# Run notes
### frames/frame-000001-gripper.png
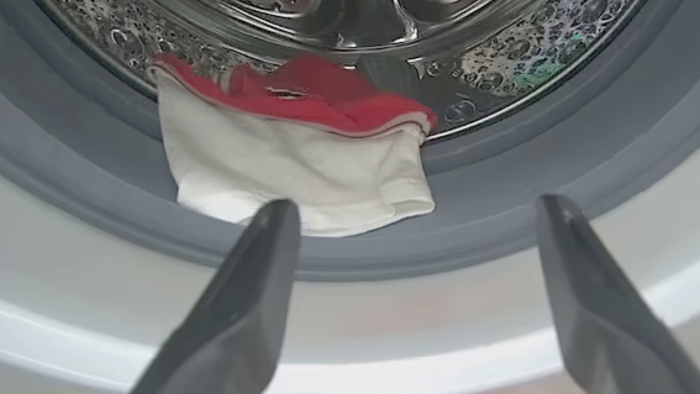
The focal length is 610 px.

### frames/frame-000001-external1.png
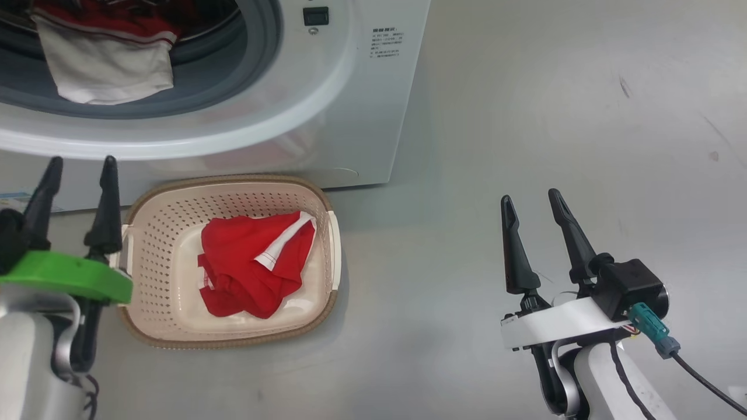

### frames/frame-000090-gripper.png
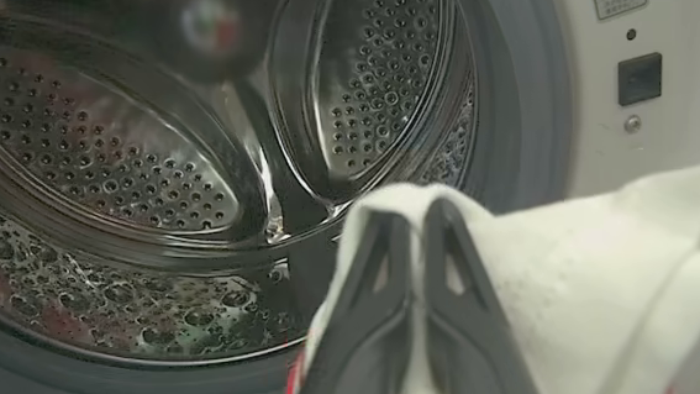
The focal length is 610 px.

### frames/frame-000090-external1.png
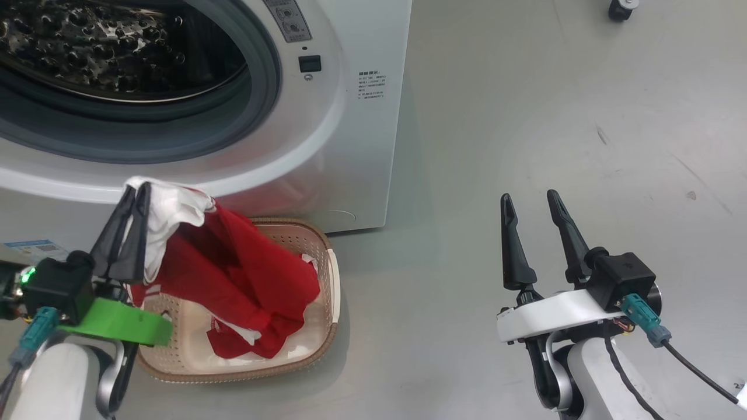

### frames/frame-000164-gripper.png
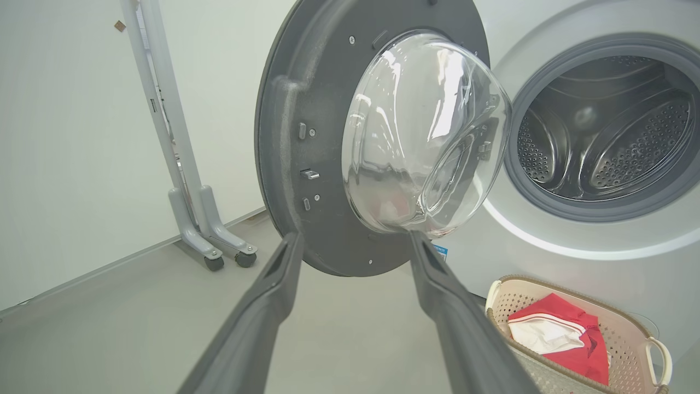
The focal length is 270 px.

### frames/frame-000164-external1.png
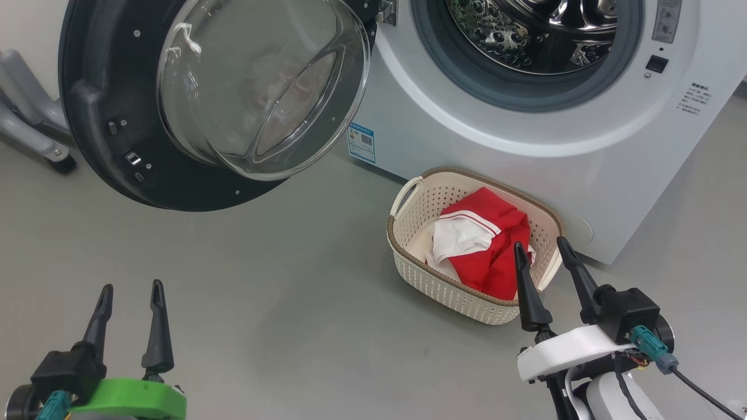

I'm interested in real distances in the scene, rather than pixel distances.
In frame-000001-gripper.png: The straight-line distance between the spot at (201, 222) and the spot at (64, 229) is 2 inches.
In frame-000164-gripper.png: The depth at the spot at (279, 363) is 18 inches.
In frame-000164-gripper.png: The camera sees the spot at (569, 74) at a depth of 18 inches.
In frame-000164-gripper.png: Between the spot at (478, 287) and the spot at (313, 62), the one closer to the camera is the spot at (313, 62).
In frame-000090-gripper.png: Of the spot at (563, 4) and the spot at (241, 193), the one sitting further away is the spot at (241, 193).
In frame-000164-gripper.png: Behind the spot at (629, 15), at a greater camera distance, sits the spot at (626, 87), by 3 inches.
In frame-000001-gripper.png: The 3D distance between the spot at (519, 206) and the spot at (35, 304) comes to 8 inches.
